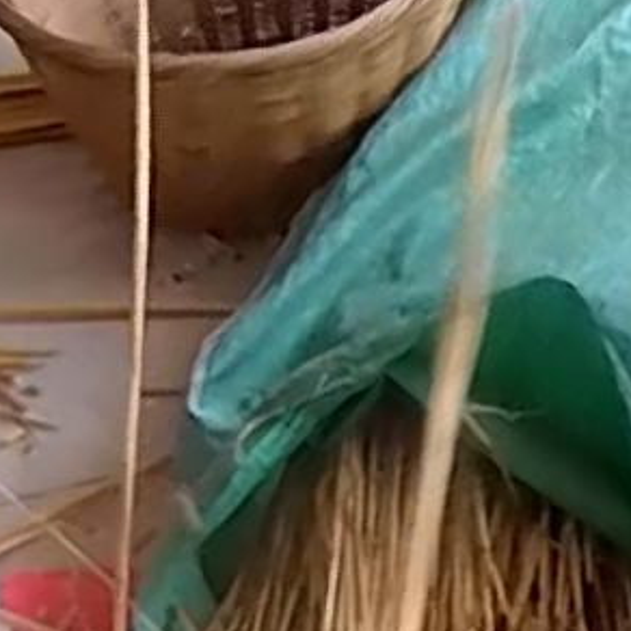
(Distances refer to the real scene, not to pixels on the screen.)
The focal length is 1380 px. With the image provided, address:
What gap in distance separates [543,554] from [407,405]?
5.91 inches

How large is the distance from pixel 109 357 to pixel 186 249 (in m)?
0.131

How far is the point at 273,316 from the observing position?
101.3 centimetres

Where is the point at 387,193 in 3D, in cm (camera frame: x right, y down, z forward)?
(5.7, -9.5, 108.4)

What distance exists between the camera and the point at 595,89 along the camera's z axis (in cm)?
112.7

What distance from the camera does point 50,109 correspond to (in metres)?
1.346

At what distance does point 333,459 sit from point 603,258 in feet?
0.797

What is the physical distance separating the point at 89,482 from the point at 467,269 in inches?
31.54

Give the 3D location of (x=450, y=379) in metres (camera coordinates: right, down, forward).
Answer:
(0.032, 0.015, 0.322)

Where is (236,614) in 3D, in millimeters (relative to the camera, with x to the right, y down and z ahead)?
(-51, 195, 892)

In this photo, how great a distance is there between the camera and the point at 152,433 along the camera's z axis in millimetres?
1125

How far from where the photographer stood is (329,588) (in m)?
0.843

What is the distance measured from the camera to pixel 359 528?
0.882 m

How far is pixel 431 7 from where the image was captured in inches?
44.25

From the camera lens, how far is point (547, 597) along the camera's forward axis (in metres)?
0.821

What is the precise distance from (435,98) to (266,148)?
5.56 inches

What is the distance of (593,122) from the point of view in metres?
1.116
